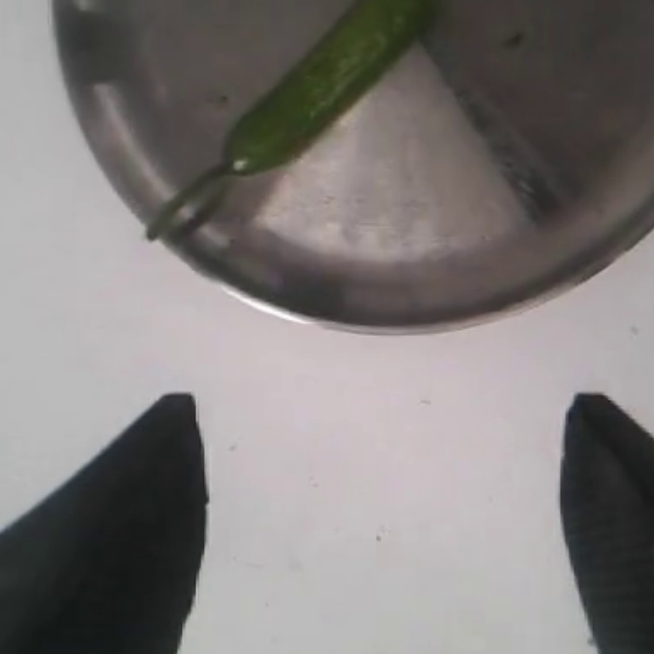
Aiming the tool tip at the small dark-green cucumber-like vegetable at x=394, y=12 without moving forward requires 1 centimetre right and 4 centimetres up.
Along where the gripper points, the separation between its tips and the small dark-green cucumber-like vegetable is 21 centimetres.
